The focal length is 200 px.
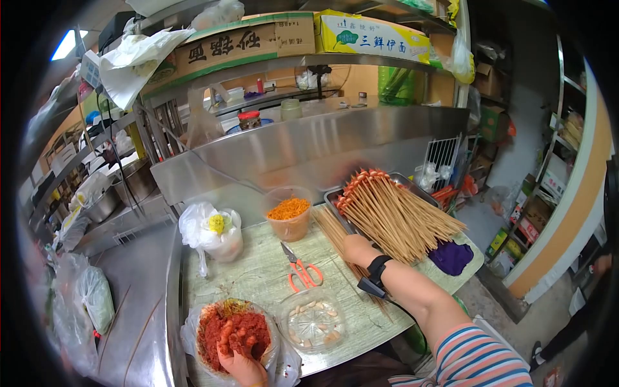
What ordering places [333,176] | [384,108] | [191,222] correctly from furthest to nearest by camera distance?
[384,108] → [333,176] → [191,222]

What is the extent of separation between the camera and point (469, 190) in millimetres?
1640

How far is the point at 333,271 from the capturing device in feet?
1.805

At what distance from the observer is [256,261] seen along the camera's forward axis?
58.9 centimetres

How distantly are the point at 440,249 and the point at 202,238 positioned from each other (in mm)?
723

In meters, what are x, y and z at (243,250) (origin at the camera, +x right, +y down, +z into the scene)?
(-0.255, 0.153, 0.621)

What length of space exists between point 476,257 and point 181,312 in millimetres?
967

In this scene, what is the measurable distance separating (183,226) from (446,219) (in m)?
0.839

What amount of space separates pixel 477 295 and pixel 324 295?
1.114 m

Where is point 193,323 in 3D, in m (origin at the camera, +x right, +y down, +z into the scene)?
(-0.341, 0.322, 0.384)

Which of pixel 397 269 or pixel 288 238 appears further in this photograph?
pixel 288 238

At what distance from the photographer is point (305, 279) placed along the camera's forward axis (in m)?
0.528

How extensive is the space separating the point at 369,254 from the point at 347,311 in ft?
0.539

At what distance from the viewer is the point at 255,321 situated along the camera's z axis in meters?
0.391

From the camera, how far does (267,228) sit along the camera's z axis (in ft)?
2.268

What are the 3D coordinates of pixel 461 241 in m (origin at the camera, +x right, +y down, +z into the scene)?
(0.516, 0.133, 0.573)

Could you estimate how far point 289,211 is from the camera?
0.612 metres

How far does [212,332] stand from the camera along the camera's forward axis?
349mm

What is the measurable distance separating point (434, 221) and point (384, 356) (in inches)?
17.91

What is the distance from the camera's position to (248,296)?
0.495 meters

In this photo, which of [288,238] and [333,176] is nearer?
[288,238]

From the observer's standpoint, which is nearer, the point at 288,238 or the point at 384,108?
the point at 288,238

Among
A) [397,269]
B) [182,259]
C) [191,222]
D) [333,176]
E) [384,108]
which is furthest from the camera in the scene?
[384,108]
